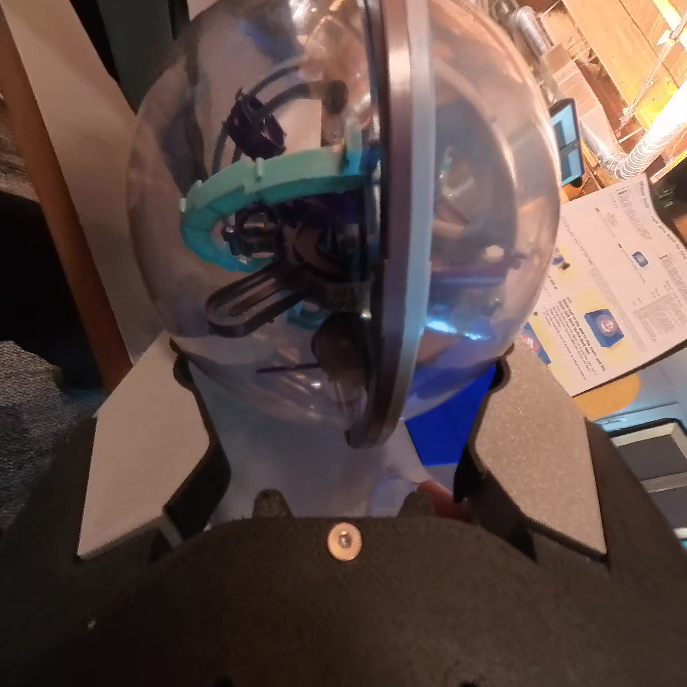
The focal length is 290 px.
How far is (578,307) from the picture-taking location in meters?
0.454

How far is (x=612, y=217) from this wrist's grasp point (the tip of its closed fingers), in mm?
614

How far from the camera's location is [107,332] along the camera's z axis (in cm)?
12.6

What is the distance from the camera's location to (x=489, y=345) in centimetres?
8.2

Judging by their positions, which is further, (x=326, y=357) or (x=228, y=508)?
(x=228, y=508)

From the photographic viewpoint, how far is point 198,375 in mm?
144

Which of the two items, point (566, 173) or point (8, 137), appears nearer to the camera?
point (566, 173)

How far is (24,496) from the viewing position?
572mm

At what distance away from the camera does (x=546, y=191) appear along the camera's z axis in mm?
74

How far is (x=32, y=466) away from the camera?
0.595 m

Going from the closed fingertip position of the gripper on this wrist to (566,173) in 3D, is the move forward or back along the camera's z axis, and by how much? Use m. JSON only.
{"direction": "forward", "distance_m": 0.597}

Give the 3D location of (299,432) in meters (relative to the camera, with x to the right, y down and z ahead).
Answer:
(-0.028, 0.055, 0.179)

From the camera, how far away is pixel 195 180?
71 mm

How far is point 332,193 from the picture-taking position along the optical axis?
0.064 meters

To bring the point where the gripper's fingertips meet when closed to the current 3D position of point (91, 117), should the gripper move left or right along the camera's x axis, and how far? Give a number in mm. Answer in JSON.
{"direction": "left", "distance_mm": 137}

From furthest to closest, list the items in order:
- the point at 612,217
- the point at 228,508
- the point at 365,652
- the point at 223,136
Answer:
the point at 612,217
the point at 228,508
the point at 223,136
the point at 365,652

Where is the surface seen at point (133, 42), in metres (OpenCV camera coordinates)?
(-0.079, -0.113, 0.109)

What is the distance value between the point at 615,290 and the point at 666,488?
1.816ft

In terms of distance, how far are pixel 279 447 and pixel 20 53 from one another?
0.775ft

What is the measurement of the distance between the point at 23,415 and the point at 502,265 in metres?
0.920

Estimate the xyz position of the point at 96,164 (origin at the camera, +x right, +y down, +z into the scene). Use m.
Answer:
(-0.127, -0.092, 0.148)

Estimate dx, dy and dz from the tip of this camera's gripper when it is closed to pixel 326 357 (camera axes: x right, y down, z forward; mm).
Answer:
(-4, 18, -79)

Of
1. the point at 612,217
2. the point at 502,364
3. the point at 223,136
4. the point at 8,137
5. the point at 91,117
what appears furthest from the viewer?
the point at 8,137

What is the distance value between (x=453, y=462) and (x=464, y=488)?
0.220 metres

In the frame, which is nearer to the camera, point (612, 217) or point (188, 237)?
point (188, 237)

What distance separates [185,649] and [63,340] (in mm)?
480

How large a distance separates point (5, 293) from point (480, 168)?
0.423m
